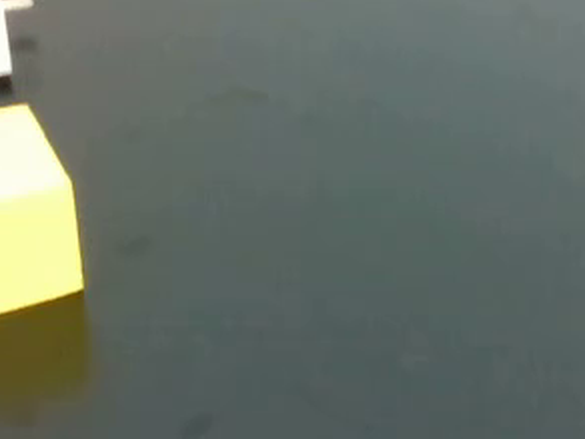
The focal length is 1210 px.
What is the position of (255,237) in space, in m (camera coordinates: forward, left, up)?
(0.350, 0.011, -0.005)

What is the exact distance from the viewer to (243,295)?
1.086 feet

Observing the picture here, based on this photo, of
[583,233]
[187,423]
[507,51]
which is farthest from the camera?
[507,51]

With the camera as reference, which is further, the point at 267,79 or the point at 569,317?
the point at 267,79

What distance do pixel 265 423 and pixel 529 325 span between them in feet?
0.267

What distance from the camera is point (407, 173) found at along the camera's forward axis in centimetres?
37.9

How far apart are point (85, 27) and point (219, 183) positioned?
97 millimetres

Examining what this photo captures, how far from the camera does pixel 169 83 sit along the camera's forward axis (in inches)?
16.03

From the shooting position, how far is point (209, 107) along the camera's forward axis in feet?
1.308

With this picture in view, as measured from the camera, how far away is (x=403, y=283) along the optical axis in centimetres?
33.9

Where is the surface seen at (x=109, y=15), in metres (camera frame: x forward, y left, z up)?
(0.437, 0.064, 0.072)

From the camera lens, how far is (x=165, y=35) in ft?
1.414

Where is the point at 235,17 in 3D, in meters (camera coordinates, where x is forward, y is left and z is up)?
(0.443, 0.020, 0.073)

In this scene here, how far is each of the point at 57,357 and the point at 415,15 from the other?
0.692ft

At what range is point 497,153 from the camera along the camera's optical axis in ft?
1.282

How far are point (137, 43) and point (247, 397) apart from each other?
16.7 cm

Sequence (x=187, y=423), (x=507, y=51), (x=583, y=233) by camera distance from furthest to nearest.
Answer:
(x=507, y=51), (x=583, y=233), (x=187, y=423)

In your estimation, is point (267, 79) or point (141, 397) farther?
point (267, 79)

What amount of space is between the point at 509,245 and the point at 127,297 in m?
0.112

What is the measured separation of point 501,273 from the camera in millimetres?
345

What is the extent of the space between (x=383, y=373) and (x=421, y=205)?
0.072 meters

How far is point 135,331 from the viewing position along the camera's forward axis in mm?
318

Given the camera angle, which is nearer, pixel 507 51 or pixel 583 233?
pixel 583 233
